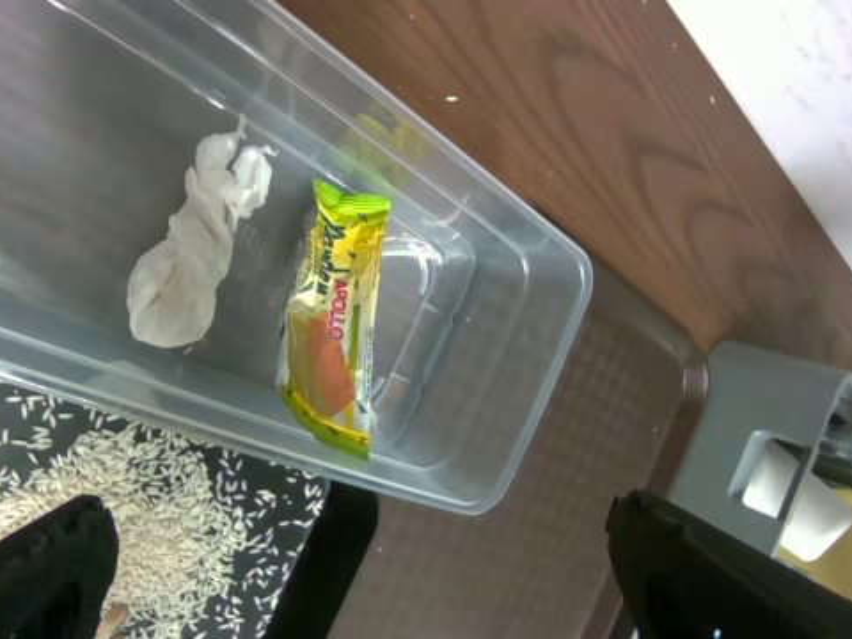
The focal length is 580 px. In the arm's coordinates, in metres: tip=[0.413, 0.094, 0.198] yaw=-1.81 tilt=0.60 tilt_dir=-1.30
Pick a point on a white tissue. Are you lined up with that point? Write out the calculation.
White tissue: at (178, 276)
Going straight down, the gripper lands at: (143, 336)
Offset right in the picture ≈ 0.016 m
Offset up in the picture ≈ 0.024 m
Picture right, in the arm's axes = (cos(yaw), sin(yaw)) = (cos(-1.81), sin(-1.81)) = (-0.237, -0.972)
Picture up, in the arm's axes = (-sin(yaw), cos(yaw)) = (0.972, -0.237)
Move = offset right × picture right + offset up × picture up = 0.016 × (-0.237, -0.972) + 0.024 × (0.972, -0.237) = (0.020, -0.021) m
Goal = tip + move = (0.413, 0.094) + (0.020, -0.021) = (0.433, 0.073) m
Length of the move = √(0.020² + (-0.021)²) = 0.029 m
Lined up (within 0.02 m)? 0.029 ≥ 0.02, so no
